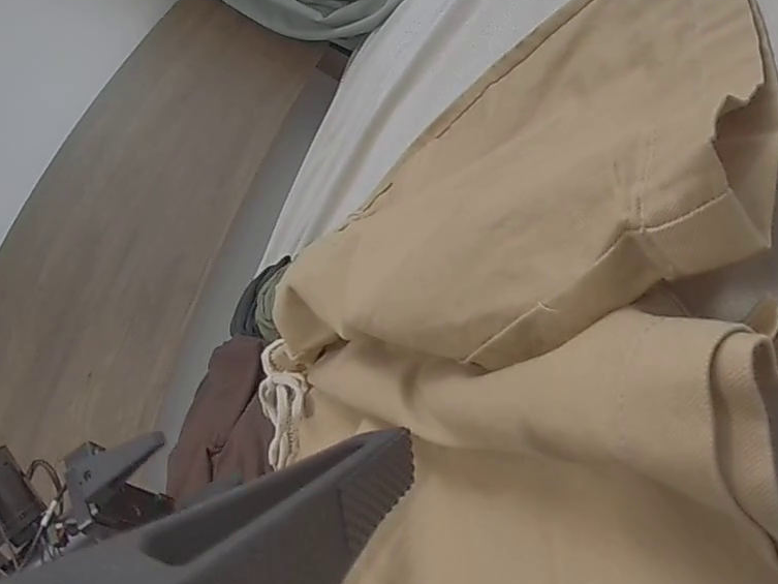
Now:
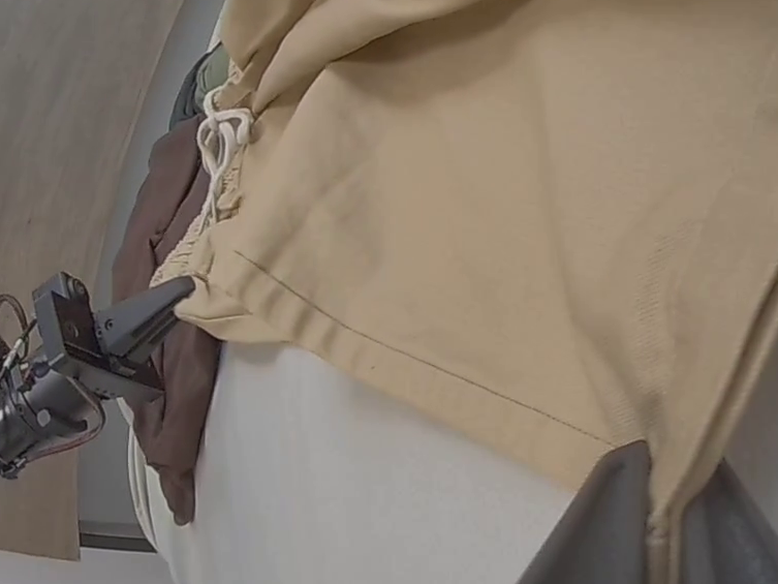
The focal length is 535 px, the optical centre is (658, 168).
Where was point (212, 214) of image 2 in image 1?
[267, 473]
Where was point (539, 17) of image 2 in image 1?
[539, 516]
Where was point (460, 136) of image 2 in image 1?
[479, 579]
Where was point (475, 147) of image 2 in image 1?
out of view
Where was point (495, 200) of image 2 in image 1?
out of view
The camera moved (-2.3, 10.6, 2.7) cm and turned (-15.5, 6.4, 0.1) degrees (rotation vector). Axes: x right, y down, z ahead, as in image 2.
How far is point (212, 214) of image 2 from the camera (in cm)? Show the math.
Match in image 1: (267, 473)
Lens distortion: too large to triangulate
Estimated depth ≈ 29.0 cm
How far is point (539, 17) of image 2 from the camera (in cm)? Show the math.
Match in image 1: (539, 516)
Lens distortion: too large to triangulate
Estimated depth ≈ 13.9 cm
